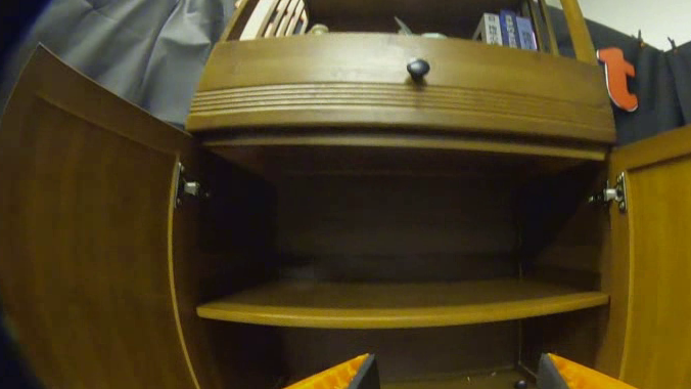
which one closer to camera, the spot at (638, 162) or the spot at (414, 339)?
The spot at (638, 162).

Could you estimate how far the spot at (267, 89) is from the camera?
Approx. 0.337 m.

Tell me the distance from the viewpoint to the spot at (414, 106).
Approx. 0.312 m.

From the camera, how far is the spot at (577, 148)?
Approx. 0.297 m.

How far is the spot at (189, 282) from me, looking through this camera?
Approx. 0.328 m.

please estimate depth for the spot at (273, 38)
Approx. 0.353 m.

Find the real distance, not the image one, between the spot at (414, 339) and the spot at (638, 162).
Approx. 0.568 m.

